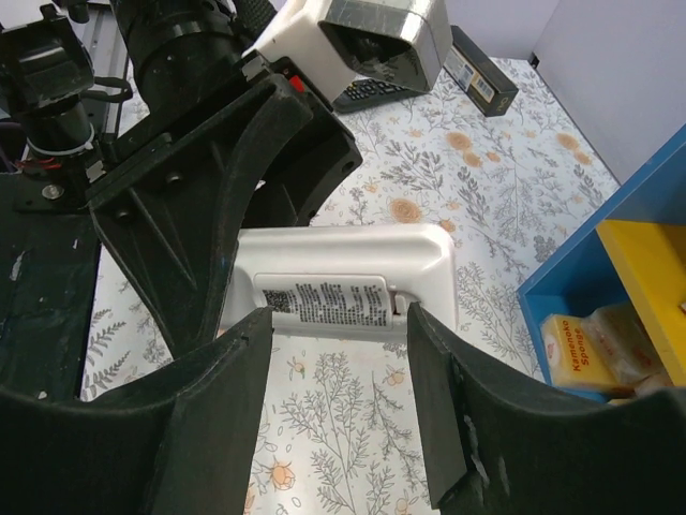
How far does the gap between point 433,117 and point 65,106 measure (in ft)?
1.569

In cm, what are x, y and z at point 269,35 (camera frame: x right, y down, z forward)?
(-2.7, -8.4, 15.5)

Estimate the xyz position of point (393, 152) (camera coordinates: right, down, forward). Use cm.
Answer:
(6.9, -15.0, 57.9)

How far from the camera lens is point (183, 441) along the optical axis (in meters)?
0.067

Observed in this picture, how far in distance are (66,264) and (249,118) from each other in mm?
341

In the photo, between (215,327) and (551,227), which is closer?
(215,327)

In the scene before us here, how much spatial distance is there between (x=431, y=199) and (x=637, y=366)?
0.284 metres

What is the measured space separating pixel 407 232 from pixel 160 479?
0.369 feet

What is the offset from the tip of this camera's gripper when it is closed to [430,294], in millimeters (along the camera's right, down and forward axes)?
(33, -8, 2)

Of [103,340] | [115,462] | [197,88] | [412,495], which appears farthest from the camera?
[103,340]

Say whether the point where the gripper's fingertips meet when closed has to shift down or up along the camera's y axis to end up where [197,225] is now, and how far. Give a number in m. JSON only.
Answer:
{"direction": "up", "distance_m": 0.034}

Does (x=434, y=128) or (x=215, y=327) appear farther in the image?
(x=434, y=128)

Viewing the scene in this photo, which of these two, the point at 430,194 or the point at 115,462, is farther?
the point at 430,194

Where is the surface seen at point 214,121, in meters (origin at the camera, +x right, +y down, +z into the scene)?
(-0.047, -0.051, 0.153)

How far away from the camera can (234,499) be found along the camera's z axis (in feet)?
0.320

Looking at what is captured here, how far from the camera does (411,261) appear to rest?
149mm

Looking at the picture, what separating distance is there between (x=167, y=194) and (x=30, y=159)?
39.1 cm

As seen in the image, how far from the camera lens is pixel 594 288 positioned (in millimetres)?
462

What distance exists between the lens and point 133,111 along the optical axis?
1.738ft

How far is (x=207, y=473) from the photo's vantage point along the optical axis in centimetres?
7.8

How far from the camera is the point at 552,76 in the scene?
0.798 m

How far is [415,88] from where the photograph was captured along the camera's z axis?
17.6 cm

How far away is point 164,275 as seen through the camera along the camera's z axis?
17.3 centimetres

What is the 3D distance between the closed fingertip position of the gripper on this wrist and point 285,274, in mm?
30

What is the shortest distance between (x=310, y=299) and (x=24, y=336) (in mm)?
325

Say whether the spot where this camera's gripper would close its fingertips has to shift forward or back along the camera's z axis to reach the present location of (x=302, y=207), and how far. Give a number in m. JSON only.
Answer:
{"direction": "forward", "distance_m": 0.059}

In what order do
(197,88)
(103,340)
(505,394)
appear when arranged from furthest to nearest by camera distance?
1. (103,340)
2. (197,88)
3. (505,394)
